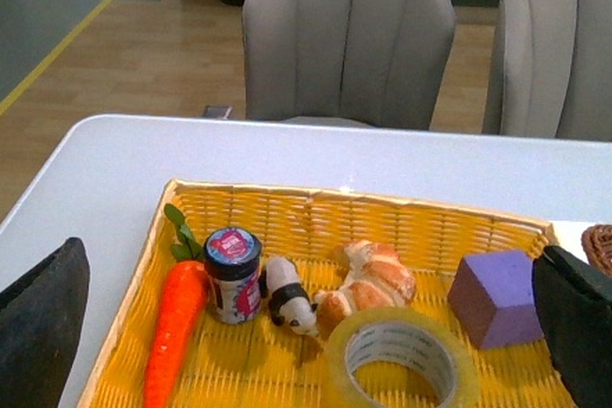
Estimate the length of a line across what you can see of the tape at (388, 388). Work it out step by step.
Real size ≈ 11.1 cm
Endpoints: (322, 388), (479, 388)
Apparent size = 479 - 322 = 157 px
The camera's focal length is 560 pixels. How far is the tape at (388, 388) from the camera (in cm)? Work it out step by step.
Depth = focal length · real size / apparent size = 560 · 11.1 / 157 = 39.6 cm
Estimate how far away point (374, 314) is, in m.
0.447
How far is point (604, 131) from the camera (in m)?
1.049
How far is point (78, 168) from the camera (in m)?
0.737
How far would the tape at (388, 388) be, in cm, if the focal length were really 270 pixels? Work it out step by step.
Depth = focal length · real size / apparent size = 270 · 11.1 / 157 = 19.1 cm
